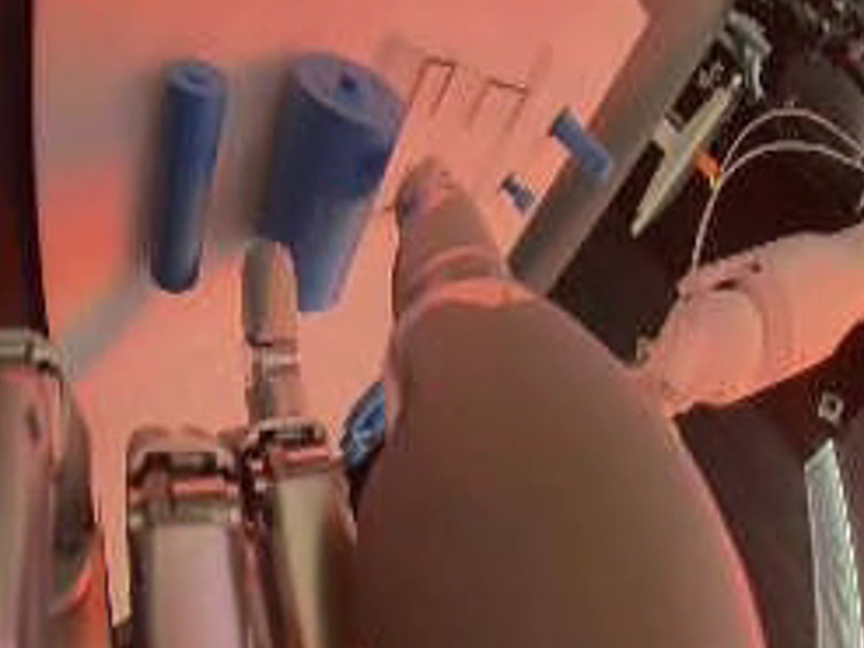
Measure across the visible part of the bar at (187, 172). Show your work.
True size ~ 5.1 cm
Edge pixels: (176, 293), (199, 59)
Size in pixels = sqrt((199 - 176)**2 + (293 - 59)**2) = 235 px
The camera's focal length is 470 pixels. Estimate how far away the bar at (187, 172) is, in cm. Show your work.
Distance from the camera = focal length * true size / size in pixels = 470 * 5.1 / 235 = 10.2 cm
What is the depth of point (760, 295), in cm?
38.3
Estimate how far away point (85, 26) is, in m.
0.075
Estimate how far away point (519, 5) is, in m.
0.172
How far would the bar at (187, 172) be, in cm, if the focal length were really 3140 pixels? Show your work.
Distance from the camera = focal length * true size / size in pixels = 3140 * 5.1 / 235 = 68.1 cm
